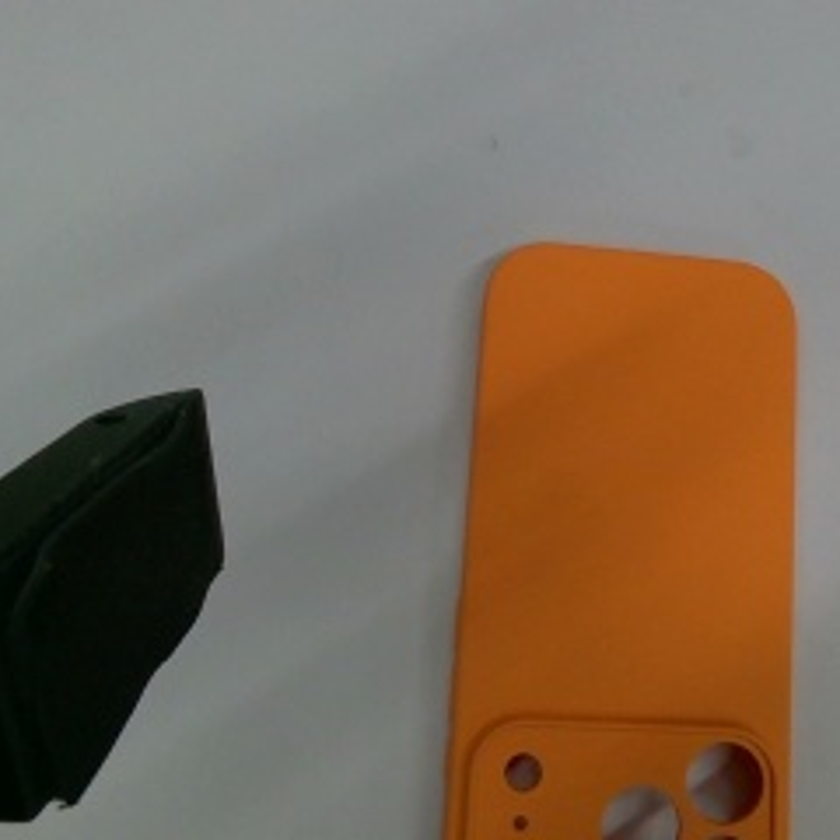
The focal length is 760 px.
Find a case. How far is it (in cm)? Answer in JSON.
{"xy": [631, 526], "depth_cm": 17.2}
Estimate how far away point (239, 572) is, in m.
0.173
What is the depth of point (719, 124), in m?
0.200
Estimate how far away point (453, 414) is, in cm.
18.3
